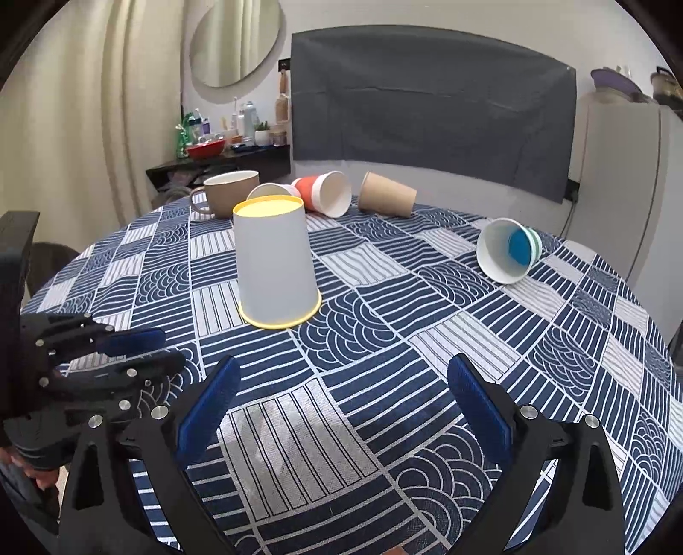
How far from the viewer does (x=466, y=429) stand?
0.13m

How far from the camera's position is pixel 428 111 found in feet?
2.51

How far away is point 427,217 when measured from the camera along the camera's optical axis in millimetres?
425

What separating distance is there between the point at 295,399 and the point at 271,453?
39mm

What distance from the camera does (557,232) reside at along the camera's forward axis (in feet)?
2.63

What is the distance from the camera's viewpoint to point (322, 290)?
0.25 m

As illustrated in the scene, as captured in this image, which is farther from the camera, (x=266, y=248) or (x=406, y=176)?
(x=406, y=176)

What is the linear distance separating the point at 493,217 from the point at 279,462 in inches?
41.90

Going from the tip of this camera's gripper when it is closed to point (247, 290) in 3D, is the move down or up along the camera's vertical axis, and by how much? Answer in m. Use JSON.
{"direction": "up", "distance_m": 0.032}

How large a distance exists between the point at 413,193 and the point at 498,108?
28.58 inches

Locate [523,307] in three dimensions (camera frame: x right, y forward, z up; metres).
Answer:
(0.193, 0.228, -0.025)

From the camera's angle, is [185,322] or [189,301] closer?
[185,322]

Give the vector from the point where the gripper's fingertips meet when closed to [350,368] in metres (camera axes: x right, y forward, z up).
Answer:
(0.005, 0.045, -0.022)

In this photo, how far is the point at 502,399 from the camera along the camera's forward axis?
0.07 metres

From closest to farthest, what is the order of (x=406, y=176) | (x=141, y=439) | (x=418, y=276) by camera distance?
1. (x=141, y=439)
2. (x=418, y=276)
3. (x=406, y=176)

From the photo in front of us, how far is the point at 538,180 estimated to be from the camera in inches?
29.26

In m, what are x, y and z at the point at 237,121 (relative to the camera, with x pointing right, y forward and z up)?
(-0.474, 0.969, 0.748)

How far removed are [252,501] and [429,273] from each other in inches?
10.28

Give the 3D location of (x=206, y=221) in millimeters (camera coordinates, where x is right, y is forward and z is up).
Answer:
(-235, 408, 109)

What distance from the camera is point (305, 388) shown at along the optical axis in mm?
158

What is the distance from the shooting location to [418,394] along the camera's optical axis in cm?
15.4

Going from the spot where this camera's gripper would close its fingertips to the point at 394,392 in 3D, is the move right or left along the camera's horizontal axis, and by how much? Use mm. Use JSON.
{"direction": "right", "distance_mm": 33}

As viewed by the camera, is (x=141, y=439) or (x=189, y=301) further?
(x=189, y=301)

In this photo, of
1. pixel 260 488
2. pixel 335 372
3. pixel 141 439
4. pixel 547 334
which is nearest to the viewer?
pixel 141 439

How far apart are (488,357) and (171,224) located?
1.694ft

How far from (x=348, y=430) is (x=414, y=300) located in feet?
0.45

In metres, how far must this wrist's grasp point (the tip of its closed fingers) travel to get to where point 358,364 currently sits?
0.05
